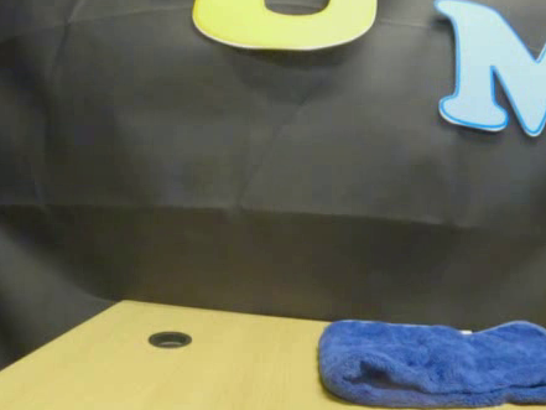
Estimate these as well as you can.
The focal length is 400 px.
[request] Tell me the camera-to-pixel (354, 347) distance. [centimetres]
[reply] 42.8
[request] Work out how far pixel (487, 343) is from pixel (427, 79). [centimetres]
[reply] 48.9
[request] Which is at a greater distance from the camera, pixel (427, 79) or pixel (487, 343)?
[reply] pixel (427, 79)
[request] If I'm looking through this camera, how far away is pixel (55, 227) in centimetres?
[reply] 62.4
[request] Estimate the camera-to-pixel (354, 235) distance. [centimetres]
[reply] 61.1
